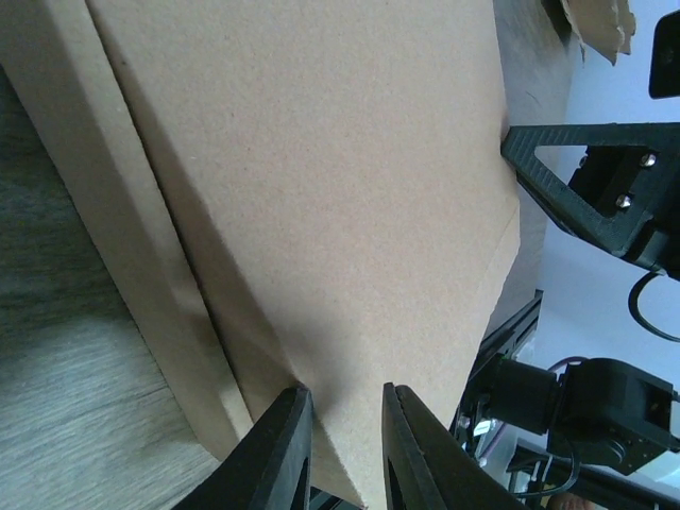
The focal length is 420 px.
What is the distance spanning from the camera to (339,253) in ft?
0.355

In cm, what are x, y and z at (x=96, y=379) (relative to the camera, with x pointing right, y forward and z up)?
(-6.4, 10.6, -3.1)

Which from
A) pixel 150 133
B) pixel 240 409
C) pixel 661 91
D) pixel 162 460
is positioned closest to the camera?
pixel 150 133

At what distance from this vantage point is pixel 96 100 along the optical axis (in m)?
0.066

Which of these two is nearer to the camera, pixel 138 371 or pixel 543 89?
pixel 138 371

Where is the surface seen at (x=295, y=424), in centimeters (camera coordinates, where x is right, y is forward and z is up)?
(-0.9, 7.3, -2.9)

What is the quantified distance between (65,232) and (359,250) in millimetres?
71

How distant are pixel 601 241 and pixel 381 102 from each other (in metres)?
0.145

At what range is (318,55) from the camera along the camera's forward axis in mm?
103

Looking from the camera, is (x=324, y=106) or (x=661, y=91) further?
(x=661, y=91)

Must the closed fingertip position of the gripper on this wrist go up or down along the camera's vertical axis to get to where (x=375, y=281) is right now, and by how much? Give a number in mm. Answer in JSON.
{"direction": "up", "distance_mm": 28}

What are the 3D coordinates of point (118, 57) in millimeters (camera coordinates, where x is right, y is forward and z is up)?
(-36, 66, 32)

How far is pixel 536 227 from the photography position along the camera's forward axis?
1.815 feet

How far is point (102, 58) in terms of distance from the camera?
0.065 meters

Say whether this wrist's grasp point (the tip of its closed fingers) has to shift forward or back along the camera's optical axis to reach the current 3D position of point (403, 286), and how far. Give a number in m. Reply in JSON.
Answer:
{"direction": "forward", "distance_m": 0.040}

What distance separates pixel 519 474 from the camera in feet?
2.331

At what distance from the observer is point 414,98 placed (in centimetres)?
14.1

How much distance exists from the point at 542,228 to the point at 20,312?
0.623m

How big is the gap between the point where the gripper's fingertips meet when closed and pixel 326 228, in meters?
0.043

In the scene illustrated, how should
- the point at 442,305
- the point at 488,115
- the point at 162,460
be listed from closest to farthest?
the point at 162,460, the point at 442,305, the point at 488,115

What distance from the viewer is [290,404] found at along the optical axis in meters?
0.080

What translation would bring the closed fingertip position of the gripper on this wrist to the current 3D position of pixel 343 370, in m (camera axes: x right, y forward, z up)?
(-0.001, 0.012, 0.006)

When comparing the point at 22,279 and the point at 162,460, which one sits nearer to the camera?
the point at 22,279

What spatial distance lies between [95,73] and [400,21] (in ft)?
0.328

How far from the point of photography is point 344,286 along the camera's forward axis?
0.109m

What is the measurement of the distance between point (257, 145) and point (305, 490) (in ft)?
0.241

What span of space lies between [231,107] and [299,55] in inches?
1.04
